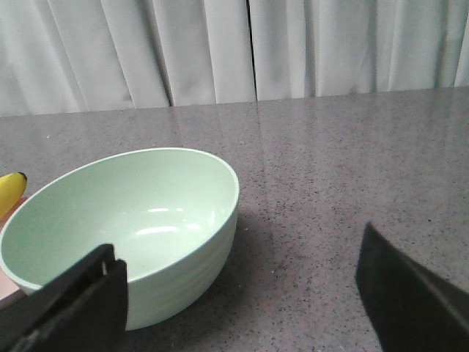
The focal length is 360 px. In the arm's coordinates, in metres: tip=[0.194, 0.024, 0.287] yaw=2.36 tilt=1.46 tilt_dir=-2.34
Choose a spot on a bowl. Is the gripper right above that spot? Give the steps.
Bowl: at (124, 220)
Spot straight below the gripper: below the picture
Error right in the picture: about -0.143 m
Error up in the picture: about 0.237 m
Picture right, in the arm's axes = (cos(yaw), sin(yaw)) = (cos(2.36), sin(2.36)) = (-0.710, 0.704)
Picture up, in the arm's axes = (-sin(yaw), cos(yaw)) = (-0.704, -0.710)
Move = error right * picture right + error up * picture up = -0.143 * (-0.710, 0.704) + 0.237 * (-0.704, -0.710) = (-0.065, -0.269) m
Goal = tip + move = (0.194, 0.024) + (-0.065, -0.269) = (0.129, -0.245) m
Distance to move = sqrt((-0.065)^2 + (-0.269)^2) = 0.277 m
Lined up (within 0.02 m)? 0.277 >= 0.02, so no
